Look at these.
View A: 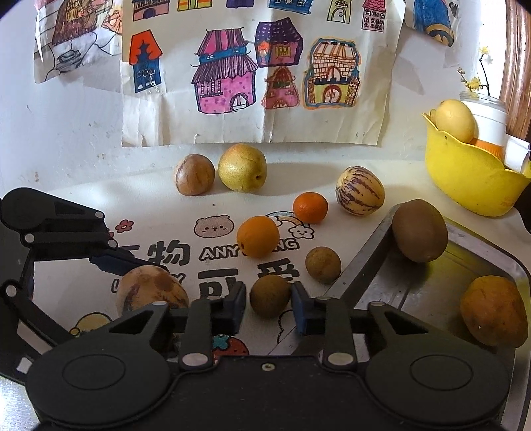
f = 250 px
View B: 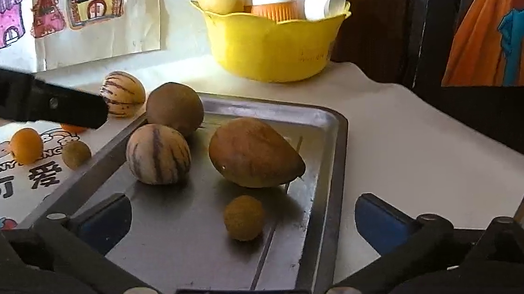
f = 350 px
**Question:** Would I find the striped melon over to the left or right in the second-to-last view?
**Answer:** Right

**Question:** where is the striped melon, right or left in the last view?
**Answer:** Left

